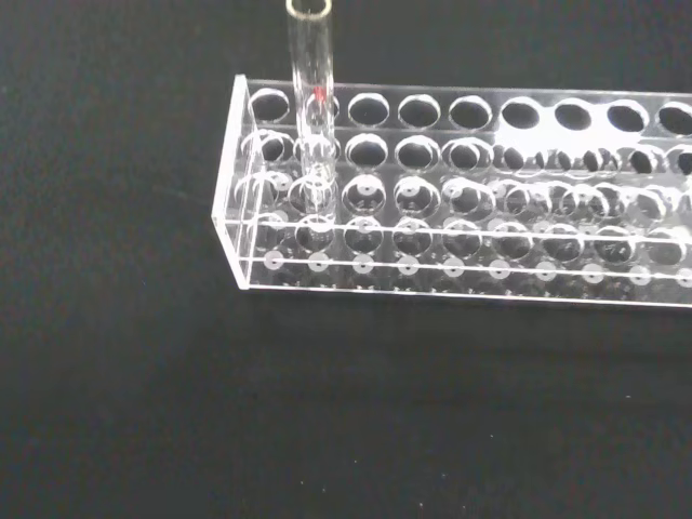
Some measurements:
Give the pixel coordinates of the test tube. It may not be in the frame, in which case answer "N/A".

[311, 102]

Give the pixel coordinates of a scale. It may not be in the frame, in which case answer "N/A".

N/A

